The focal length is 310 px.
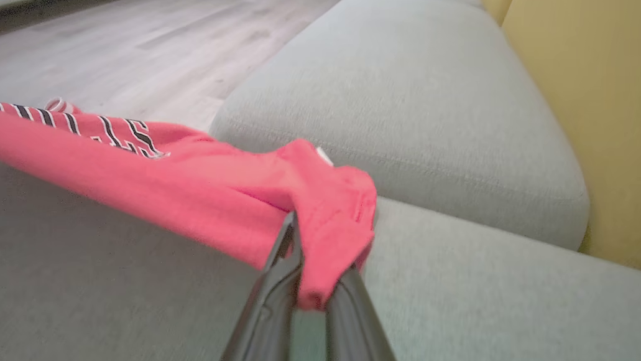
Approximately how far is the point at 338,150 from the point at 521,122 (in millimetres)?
287

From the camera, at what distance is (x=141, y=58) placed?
1419 mm

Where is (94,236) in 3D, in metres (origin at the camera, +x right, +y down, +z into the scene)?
(-0.162, 0.040, 0.209)

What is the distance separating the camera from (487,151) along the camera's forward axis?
412 millimetres

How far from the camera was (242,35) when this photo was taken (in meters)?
1.786

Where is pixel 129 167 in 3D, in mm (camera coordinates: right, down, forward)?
(-104, -7, 161)

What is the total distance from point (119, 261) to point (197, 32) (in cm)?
190.7

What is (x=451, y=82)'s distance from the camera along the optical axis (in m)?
0.532

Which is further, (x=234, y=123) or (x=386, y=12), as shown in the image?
(x=386, y=12)

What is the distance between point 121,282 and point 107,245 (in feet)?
0.120

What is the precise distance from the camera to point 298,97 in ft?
1.526

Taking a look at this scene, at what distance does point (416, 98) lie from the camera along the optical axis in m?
0.478

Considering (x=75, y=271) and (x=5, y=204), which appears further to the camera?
(x=5, y=204)

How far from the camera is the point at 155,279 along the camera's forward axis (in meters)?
0.188

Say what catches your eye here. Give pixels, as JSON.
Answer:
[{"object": "garment", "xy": [156, 184]}]

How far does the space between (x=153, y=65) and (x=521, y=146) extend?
1.470m

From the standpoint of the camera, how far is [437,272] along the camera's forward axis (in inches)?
8.89

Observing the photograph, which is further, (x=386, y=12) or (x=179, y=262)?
(x=386, y=12)
